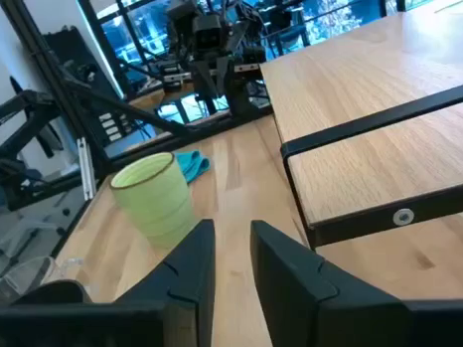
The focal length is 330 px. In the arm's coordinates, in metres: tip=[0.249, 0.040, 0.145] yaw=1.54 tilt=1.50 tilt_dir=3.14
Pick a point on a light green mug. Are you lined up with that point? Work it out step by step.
Light green mug: pixel (149, 189)
Where the gripper would land, going straight down: (256, 272)
Gap right in the picture ~ -0.110 m
Gap up in the picture ~ 0.237 m
Picture right, in the arm's axes = (cos(yaw), sin(yaw)) = (cos(1.54), sin(1.54)) = (0.031, 1.000)
Picture up, in the arm's axes = (-sin(yaw), cos(yaw)) = (-1.000, 0.031)
Move = gap right * picture right + gap up * picture up = -0.110 * (0.031, 1.000) + 0.237 * (-1.000, 0.031) = (-0.240, -0.103) m
Goal = tip + move = (0.249, 0.040) + (-0.240, -0.103) = (0.009, -0.063) m
Length of the move = sqrt((-0.240)**2 + (-0.103)**2) = 0.261 m
Lined up (within 0.02 m)? 0.261 >= 0.02, so no
